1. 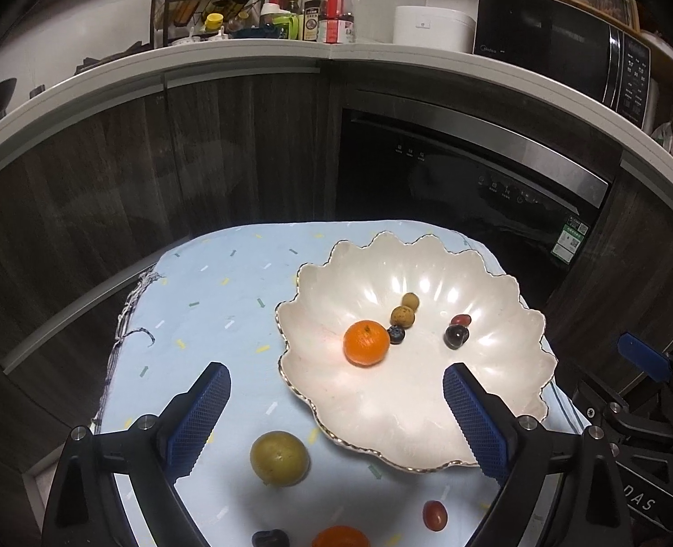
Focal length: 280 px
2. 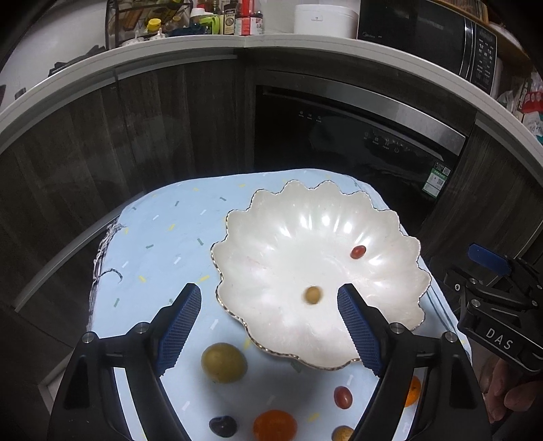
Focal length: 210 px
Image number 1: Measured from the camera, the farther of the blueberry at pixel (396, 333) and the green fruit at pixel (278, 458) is the blueberry.
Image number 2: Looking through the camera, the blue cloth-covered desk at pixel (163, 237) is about thirty-three centimetres away.
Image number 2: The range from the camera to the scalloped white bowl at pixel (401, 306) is twenty-two centimetres.
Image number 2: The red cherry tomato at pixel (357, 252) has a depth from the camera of thirty centimetres.
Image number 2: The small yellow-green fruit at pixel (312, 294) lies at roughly twenty-six centimetres from the camera.
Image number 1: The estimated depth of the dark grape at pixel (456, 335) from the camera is twenty-eight centimetres.
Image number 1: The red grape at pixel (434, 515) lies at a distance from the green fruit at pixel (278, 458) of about fourteen centimetres.
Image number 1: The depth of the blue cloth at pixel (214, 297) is thirty-four centimetres.
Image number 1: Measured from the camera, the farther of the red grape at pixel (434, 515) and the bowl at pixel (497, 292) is the bowl.
